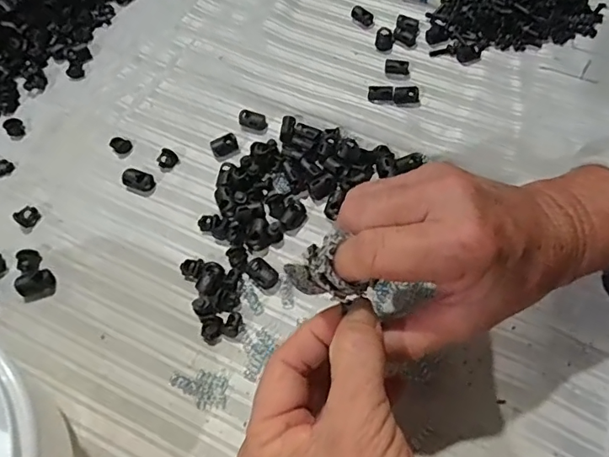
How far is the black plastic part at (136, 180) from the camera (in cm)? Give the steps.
Opposite edges: (121, 175), (155, 187)
Physical size ≈ 2.6 cm
Size in the image = √((155 - 121)² + (187 - 175)²) = 36 px
Focal length ≈ 480 px
Distance = focal length · physical size / size in the image = 480 · 2.6 / 36 = 34.7 cm
